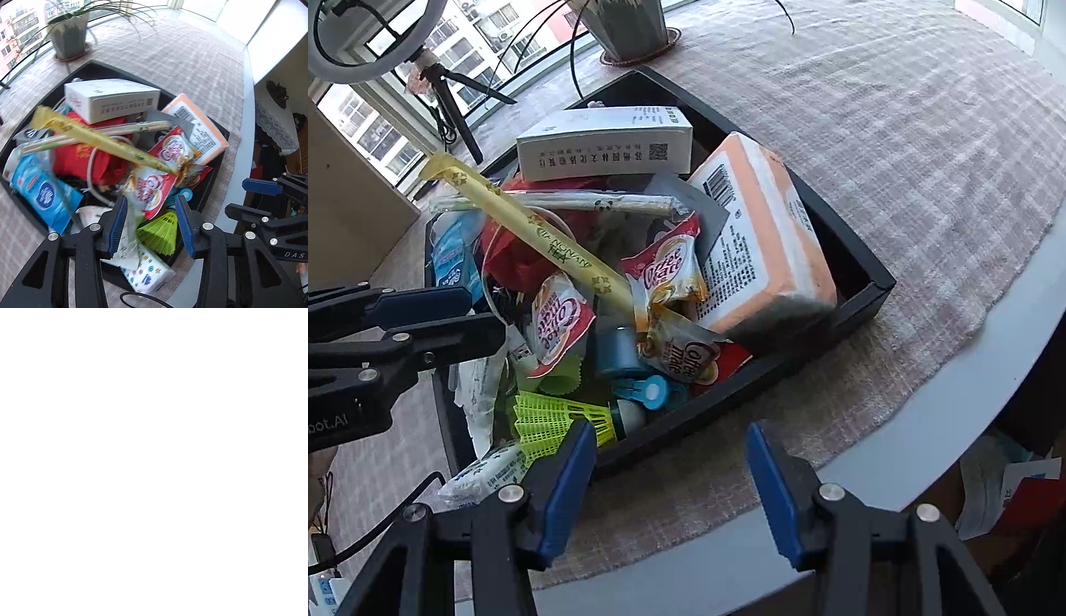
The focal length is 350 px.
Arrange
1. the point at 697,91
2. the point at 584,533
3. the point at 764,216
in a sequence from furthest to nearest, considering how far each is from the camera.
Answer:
the point at 697,91 > the point at 584,533 > the point at 764,216

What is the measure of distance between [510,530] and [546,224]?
19.9 centimetres

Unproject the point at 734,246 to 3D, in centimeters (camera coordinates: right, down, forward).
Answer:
(2.7, -3.4, 18.9)

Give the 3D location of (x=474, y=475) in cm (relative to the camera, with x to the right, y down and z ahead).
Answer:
(-13.0, 10.1, 16.6)

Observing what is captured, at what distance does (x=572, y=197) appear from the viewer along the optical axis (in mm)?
228

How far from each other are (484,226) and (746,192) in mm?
222

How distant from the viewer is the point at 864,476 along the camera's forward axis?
0.630ft

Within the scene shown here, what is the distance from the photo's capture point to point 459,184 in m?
0.193

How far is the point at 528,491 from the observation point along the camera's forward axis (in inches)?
2.76

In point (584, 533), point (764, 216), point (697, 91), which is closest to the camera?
point (764, 216)

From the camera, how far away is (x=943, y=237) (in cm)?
23.5

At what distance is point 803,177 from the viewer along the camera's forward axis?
0.949 feet

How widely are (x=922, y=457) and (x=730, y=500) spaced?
141mm

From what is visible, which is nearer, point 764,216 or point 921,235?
point 764,216

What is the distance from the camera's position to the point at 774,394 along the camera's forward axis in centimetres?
22.7

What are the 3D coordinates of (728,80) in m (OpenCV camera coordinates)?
(0.055, -0.291, 0.374)

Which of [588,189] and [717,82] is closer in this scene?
[588,189]

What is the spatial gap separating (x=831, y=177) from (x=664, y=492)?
296 millimetres

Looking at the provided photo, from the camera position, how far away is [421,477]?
0.264 m

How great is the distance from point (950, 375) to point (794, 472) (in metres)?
0.202

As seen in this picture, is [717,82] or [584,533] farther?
[717,82]

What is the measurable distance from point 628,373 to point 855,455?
164 mm

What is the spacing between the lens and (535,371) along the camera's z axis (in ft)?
0.693
